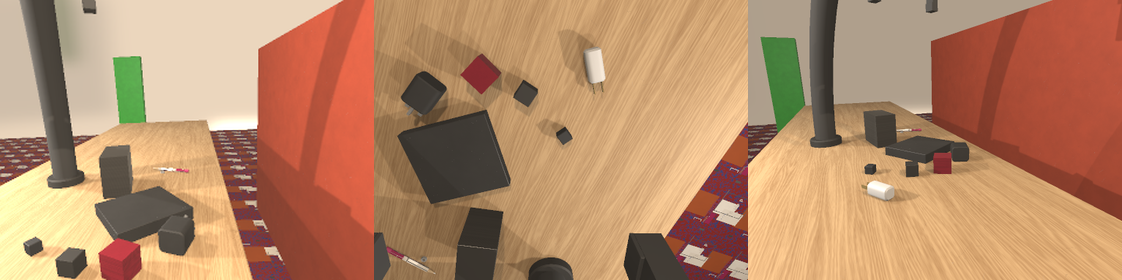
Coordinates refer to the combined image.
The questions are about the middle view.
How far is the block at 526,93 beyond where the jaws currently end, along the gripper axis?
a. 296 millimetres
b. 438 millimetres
a. 296 millimetres
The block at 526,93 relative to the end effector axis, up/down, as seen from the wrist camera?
1 millimetre up
